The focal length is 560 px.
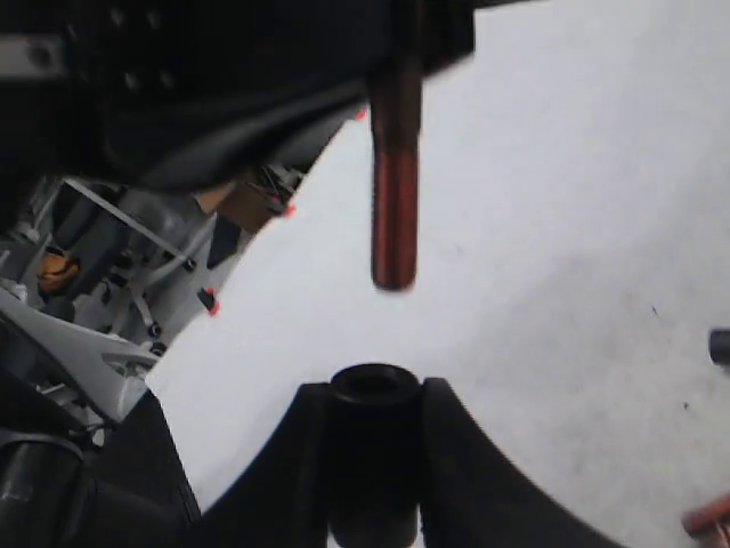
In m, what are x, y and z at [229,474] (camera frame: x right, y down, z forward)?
(-0.117, 0.186, 0.467)

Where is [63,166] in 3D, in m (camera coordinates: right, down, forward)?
(-0.078, -0.021, 0.143)

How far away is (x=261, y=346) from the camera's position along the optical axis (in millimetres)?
533

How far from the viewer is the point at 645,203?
0.338 m

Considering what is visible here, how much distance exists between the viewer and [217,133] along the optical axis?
129 mm

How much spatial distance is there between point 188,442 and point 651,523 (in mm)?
410

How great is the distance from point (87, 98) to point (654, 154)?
0.327 m

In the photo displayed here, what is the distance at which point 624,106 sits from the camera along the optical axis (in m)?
0.383

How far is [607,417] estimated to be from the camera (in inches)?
11.52

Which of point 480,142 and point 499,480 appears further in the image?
point 480,142

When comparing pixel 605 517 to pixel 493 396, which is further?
pixel 493 396

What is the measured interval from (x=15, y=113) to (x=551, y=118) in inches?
14.47

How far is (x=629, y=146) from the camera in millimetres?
365

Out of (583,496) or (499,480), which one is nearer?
(499,480)

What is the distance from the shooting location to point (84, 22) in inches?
4.78

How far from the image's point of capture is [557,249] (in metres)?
0.364

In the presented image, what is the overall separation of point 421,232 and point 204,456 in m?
0.278

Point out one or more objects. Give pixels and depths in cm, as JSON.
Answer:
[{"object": "black sleeve", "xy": [375, 468], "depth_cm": 10.9}]
